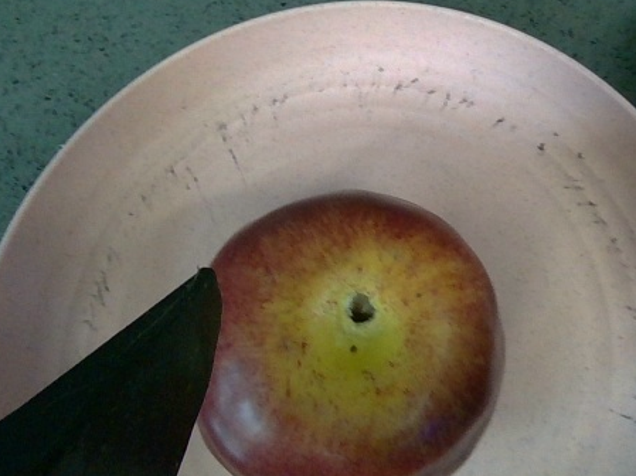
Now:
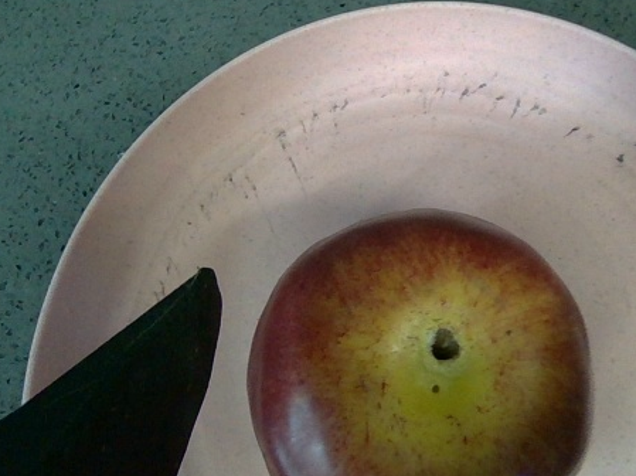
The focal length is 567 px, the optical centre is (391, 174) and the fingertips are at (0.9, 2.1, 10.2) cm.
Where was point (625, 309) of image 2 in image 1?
[544, 285]
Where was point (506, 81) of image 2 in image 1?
[437, 76]
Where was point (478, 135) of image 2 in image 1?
[410, 126]
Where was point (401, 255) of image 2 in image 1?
[322, 228]
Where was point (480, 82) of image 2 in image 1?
[413, 77]
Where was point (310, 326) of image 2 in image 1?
[237, 294]
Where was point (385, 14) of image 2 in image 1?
[321, 13]
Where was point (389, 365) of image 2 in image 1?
[310, 327]
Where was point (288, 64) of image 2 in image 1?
[227, 60]
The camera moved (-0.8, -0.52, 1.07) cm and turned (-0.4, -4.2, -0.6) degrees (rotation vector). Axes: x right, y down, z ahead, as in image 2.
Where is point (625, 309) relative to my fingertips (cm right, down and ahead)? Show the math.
Same point in image 1: (544, 285)
Lens distortion: small
Without the rotation = (544, 285) rotated by (0.4, 4.2, 0.6) degrees = (588, 285)
Disparity in x = 588 - 625 = -37 px
Pixels from centre = 588 - 391 = 197 px
Depth = (focal length · move right - pixels from centre · move ahead) / disparity = (567 · (-0.8) - 197 · 1.07) / (-37) = (-453.6 - 210.79) / (-37) = -664.39 / (-37) = 18.0 cm
Right of the camera = (x - centre x) · depth / focal length = (625 - 391) · 18.0 / 567 = 7.4 cm
Down from the camera = (y - centre y) · depth / focal length = (309 - 174) · 18.0 / 567 = 4.3 cm
Offset = (right, down, depth) - fingertips = (7.4, 4.3, 18.0) - (0.9, 2.1, 10.2) = (6.5, 2.2, 7.8) cm
If I closed now, would that point be between the fingertips? no
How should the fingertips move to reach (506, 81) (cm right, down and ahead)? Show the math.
Same point in image 1: (437, 76)
Lens distortion: small
Without the rotation = (437, 76) rotated by (0.4, 4.2, 0.6) degrees = (480, 72)
Disparity in x = 480 - 506 = -26 px
Pixels from centre = 480 - 391 = 89 px
Depth = (focal length · move right - pixels from centre · move ahead) / disparity = (567 · (-0.8) - 89 · 1.07) / (-26) = (-453.6 - 95.23) / (-26) = -548.83 / (-26) = 21.1 cm
Right of the camera = (x - centre x) · depth / focal length = (506 - 391) · 21.1 / 567 = 4.3 cm
Down from the camera = (y - centre y) · depth / focal length = (81 - 174) · 21.1 / 567 = -3.5 cm
Offset = (right, down, depth) - fingertips = (4.3, -3.5, 21.1) - (0.9, 2.1, 10.2) = (3.4, -5.6, 10.9) cm
If I closed now, would that point be between the fingertips? no
